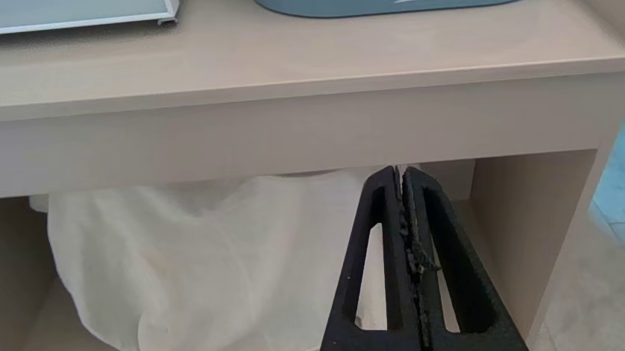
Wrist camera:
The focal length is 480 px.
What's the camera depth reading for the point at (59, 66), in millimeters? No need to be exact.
460
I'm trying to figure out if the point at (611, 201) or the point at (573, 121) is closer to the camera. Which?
point at (573, 121)
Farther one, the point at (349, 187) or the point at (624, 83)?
point at (349, 187)
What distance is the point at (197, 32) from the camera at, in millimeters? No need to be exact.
493
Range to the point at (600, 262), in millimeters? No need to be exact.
1255
